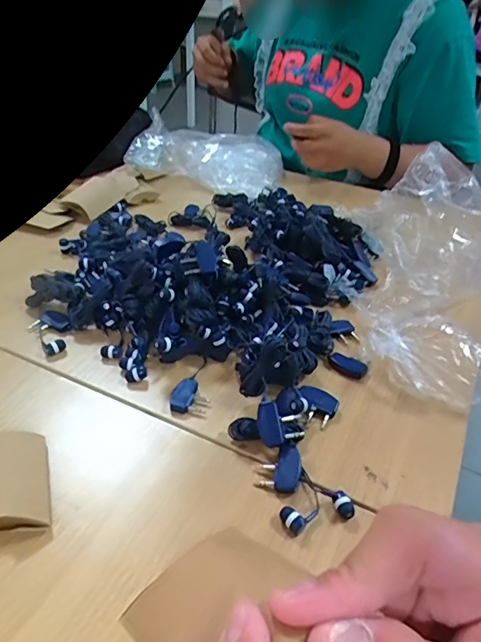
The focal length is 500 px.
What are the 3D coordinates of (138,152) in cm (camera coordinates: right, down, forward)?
(-17.1, -28.4, 83.8)

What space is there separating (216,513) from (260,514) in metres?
0.03

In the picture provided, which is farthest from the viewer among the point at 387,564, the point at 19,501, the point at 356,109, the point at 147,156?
the point at 356,109

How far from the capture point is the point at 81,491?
0.35 meters

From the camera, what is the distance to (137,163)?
2.741ft

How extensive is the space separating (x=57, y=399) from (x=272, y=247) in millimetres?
316

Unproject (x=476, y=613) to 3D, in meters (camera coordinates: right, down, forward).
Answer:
(0.071, 0.088, 0.149)

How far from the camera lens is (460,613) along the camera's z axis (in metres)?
0.15

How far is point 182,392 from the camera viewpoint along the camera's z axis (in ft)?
1.39

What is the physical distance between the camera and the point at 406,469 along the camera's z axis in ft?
1.23

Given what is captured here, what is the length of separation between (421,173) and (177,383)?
41.6cm

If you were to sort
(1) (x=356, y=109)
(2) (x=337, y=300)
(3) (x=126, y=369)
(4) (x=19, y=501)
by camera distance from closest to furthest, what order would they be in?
1. (4) (x=19, y=501)
2. (3) (x=126, y=369)
3. (2) (x=337, y=300)
4. (1) (x=356, y=109)

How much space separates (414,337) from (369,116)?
652 millimetres

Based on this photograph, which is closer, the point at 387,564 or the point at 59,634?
the point at 387,564

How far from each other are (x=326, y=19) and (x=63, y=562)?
42.22 inches

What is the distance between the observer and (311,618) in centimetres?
13.8

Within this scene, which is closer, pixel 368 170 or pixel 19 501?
pixel 19 501

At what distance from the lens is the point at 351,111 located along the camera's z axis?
3.179 ft

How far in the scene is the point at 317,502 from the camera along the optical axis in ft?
1.15

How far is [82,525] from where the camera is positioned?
332mm

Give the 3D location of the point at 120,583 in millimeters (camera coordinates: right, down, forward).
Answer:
(-73, 159, 302)

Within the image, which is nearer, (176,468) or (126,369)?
(176,468)

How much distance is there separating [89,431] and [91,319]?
148 mm
